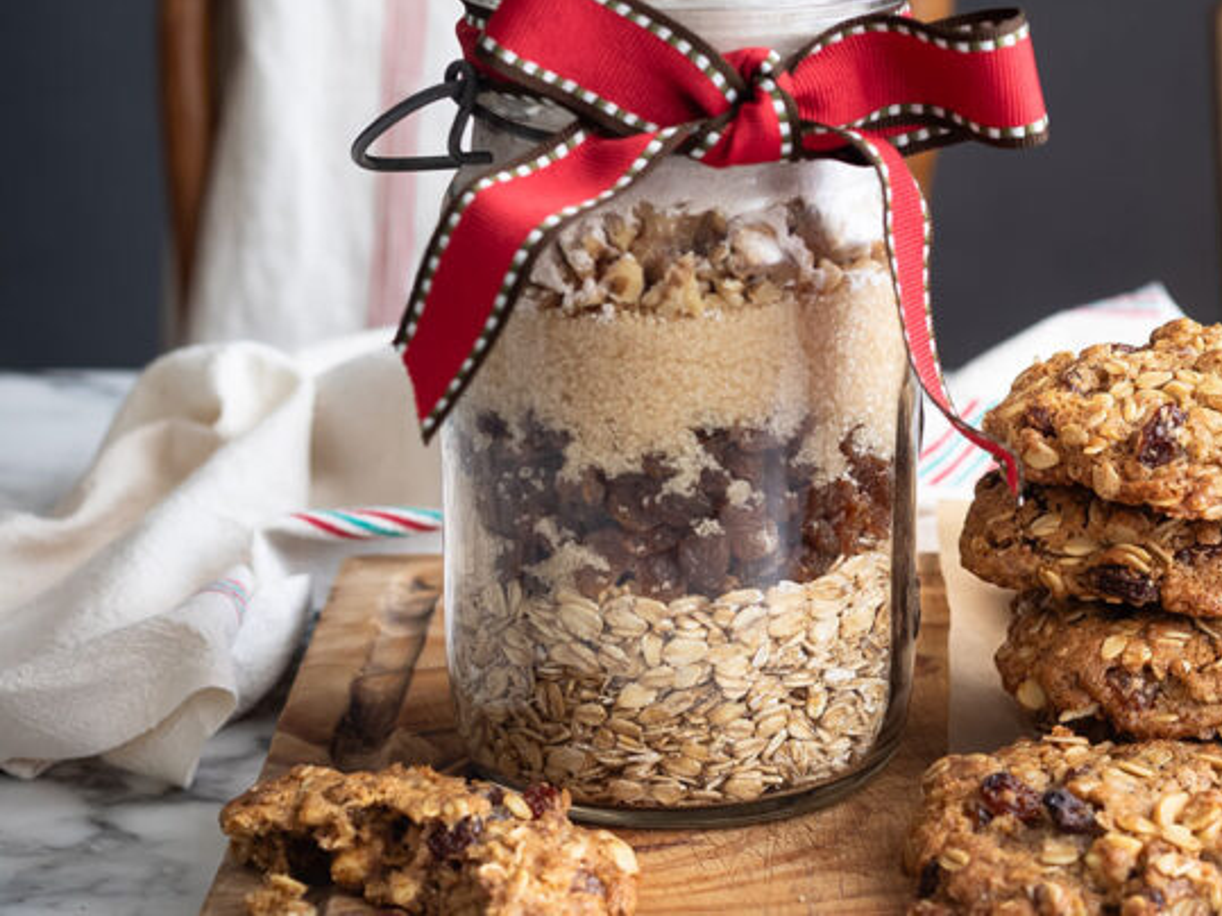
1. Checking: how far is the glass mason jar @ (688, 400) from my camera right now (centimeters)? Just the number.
63.3
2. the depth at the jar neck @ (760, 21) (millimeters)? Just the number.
623
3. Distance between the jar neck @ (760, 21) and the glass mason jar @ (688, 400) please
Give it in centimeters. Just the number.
7.8
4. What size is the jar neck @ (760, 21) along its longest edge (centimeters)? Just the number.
8.8
